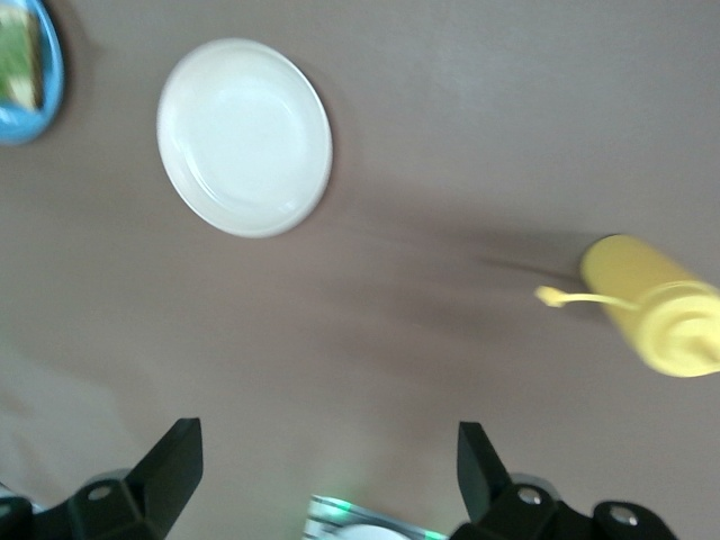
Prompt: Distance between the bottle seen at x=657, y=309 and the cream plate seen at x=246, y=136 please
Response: About 41.6 cm

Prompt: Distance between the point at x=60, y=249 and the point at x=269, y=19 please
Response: About 42.4 cm

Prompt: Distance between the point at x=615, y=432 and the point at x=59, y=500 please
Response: About 91.4 cm

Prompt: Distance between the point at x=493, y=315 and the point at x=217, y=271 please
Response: About 33.9 cm

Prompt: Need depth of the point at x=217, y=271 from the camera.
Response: About 55.0 cm

